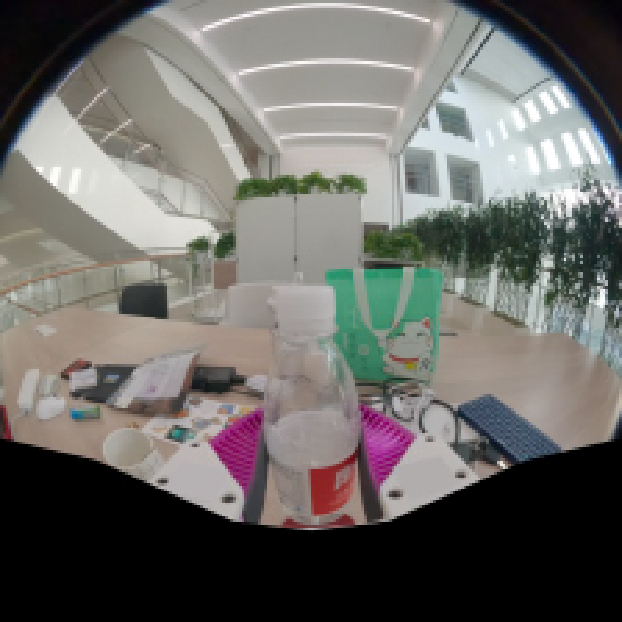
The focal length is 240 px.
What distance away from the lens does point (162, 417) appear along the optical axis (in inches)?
13.98

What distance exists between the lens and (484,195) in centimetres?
456.3

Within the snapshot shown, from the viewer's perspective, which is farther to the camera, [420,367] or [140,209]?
[140,209]

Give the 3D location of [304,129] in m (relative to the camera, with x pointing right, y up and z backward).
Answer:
(-0.271, 5.825, -6.219)

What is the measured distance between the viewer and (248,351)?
696 mm

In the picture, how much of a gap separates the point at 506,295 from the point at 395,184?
5946mm

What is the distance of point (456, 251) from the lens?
323.5cm

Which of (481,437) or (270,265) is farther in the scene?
(270,265)

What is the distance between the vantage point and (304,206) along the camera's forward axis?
270.8 cm

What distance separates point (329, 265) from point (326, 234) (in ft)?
1.198

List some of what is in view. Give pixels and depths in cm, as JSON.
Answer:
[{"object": "cluttered tabletop", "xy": [515, 348], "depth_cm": 63.5}]

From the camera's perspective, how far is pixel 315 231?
9.074 feet

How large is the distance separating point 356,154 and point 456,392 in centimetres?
835.1

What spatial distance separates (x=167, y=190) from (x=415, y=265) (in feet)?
16.169

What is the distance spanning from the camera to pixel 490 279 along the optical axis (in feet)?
8.343

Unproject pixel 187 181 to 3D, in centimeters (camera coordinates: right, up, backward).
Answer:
(-299.3, 305.7, -464.1)

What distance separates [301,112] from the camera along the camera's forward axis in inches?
204.40

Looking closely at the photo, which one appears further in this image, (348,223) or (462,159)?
(462,159)
